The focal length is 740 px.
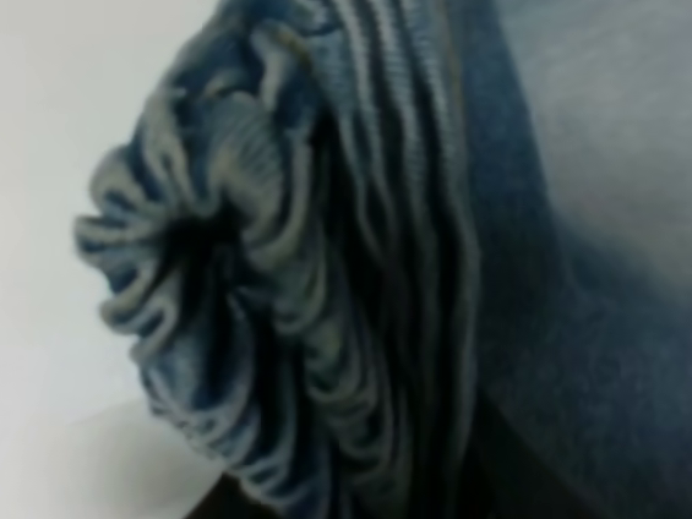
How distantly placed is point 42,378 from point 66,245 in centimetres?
3.1

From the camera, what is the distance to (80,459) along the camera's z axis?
16.9 cm

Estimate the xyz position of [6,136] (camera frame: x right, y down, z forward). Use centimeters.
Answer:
(-7.8, -2.8, 17.2)

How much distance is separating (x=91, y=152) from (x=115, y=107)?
0.01m

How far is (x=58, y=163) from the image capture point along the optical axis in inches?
6.85

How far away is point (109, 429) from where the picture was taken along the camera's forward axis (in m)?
0.17

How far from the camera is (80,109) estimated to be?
0.578 feet

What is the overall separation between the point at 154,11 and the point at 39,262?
6.8cm

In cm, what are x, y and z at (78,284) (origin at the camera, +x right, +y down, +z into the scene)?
(-6.2, 0.6, 17.4)

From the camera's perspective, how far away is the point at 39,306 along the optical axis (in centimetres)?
16.9

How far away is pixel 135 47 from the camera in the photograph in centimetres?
18.1

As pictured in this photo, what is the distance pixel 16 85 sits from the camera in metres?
0.17

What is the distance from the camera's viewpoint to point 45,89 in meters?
0.18

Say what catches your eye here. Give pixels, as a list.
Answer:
- gathered waistband [255,288]
